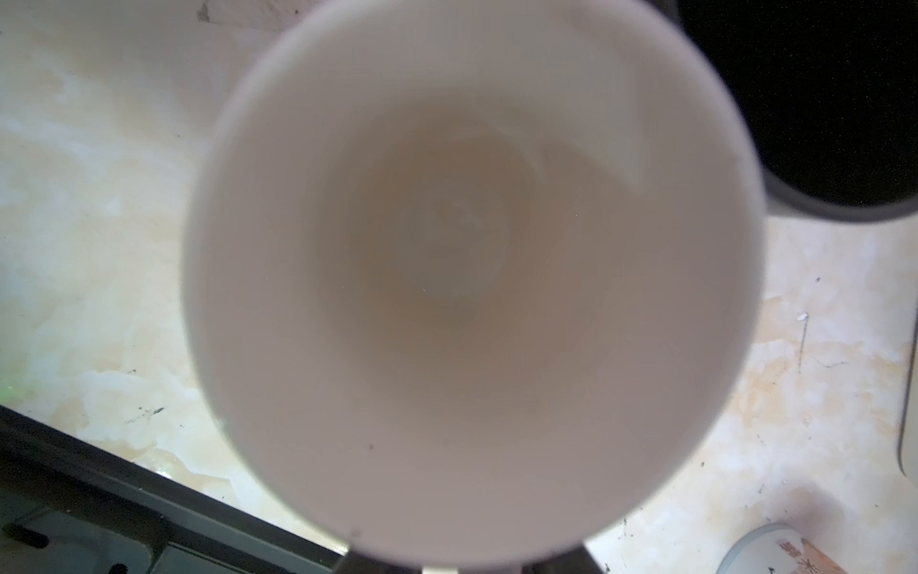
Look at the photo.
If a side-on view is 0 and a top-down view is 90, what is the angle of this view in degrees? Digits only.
76
